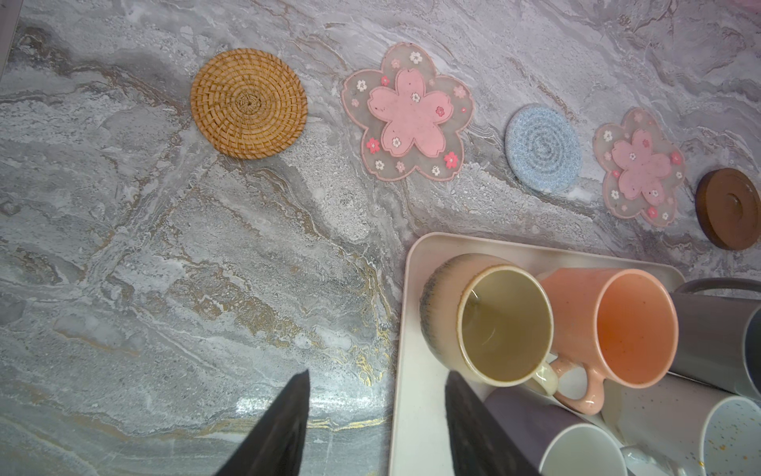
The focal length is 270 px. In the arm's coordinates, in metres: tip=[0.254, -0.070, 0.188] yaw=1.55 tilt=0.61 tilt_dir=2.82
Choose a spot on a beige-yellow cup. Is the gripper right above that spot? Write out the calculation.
Beige-yellow cup: at (487, 334)
Where the gripper would land: (338, 309)
Error right in the picture: about 0.141 m
Error up in the picture: about -0.021 m
Picture right, in the arm's axes = (cos(yaw), sin(yaw)) = (cos(1.55), sin(1.55)) = (0.021, 1.000)
Picture up, in the arm's axes = (-sin(yaw), cos(yaw)) = (-1.000, 0.021)
Move = error right * picture right + error up * picture up = 0.141 * (0.021, 1.000) + (-0.021) * (-1.000, 0.021) = (0.024, 0.141) m
Goal = tip + move = (0.254, -0.070) + (0.024, 0.141) = (0.278, 0.071) m
Distance to move = sqrt(0.024^2 + 0.141^2) = 0.143 m
Lined up (within 0.02 m)? 0.143 >= 0.02, so no
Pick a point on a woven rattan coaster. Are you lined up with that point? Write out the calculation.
Woven rattan coaster: at (247, 91)
Where the gripper would land: (338, 309)
Error right in the picture: about -0.093 m
Error up in the picture: about 0.202 m
Picture right, in the arm's axes = (cos(yaw), sin(yaw)) = (cos(1.55), sin(1.55)) = (0.021, 1.000)
Picture up, in the arm's axes = (-sin(yaw), cos(yaw)) = (-1.000, 0.021)
Move = error right * picture right + error up * picture up = -0.093 * (0.021, 1.000) + 0.202 * (-1.000, 0.021) = (-0.204, -0.089) m
Goal = tip + move = (0.254, -0.070) + (-0.204, -0.089) = (0.050, -0.159) m
Distance to move = sqrt((-0.204)^2 + (-0.089)^2) = 0.223 m
Lined up (within 0.02 m)? 0.223 >= 0.02, so no
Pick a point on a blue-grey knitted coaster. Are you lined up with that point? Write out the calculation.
Blue-grey knitted coaster: at (543, 151)
Where the gripper would land: (338, 309)
Error right in the picture: about 0.247 m
Error up in the picture: about 0.171 m
Picture right, in the arm's axes = (cos(yaw), sin(yaw)) = (cos(1.55), sin(1.55)) = (0.021, 1.000)
Picture up, in the arm's axes = (-sin(yaw), cos(yaw)) = (-1.000, 0.021)
Move = error right * picture right + error up * picture up = 0.247 * (0.021, 1.000) + 0.171 * (-1.000, 0.021) = (-0.166, 0.251) m
Goal = tip + move = (0.254, -0.070) + (-0.166, 0.251) = (0.088, 0.181) m
Distance to move = sqrt((-0.166)^2 + 0.251^2) = 0.301 m
Lined up (within 0.02 m)? 0.301 >= 0.02, so no
